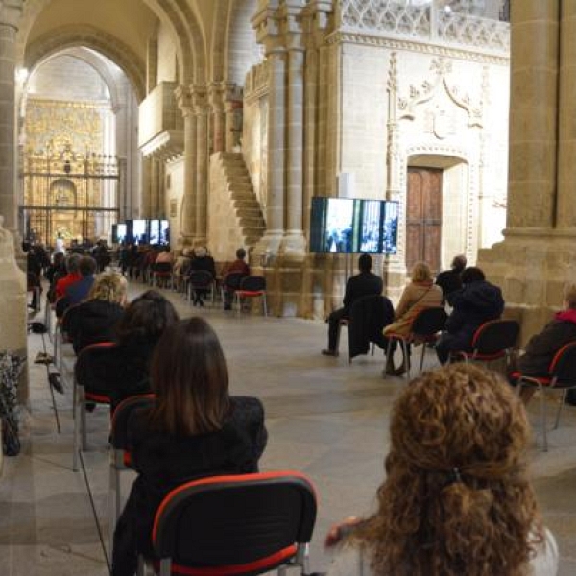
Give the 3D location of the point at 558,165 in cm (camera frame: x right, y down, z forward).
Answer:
(254, -115, 772)

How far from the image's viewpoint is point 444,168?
15227mm

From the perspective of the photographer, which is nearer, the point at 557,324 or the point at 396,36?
the point at 557,324

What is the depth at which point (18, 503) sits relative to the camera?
421 cm

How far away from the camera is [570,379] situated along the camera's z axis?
5.42 m

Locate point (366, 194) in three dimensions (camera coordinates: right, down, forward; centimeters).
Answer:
(131, -156, 1373)

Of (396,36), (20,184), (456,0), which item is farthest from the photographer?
(20,184)

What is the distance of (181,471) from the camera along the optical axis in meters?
2.51

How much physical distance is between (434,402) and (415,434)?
0.06 m

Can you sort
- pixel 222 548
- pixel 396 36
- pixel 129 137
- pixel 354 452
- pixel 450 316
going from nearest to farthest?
pixel 222 548
pixel 354 452
pixel 450 316
pixel 396 36
pixel 129 137

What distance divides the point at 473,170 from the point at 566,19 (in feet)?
24.1

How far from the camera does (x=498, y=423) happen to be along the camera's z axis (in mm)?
1363

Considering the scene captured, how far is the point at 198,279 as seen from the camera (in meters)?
15.3

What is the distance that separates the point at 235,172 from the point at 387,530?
16950 millimetres

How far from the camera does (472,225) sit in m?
15.2

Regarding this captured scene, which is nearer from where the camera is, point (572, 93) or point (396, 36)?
point (572, 93)

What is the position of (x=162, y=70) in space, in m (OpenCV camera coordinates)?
(-3.88, -6.73, 25.44)

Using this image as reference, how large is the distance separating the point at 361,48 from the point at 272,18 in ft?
5.76

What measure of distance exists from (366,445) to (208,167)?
1564 cm

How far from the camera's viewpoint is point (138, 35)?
2705 centimetres

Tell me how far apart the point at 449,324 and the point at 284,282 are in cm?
697

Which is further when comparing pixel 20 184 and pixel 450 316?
pixel 20 184

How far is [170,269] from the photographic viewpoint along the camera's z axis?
65.4ft
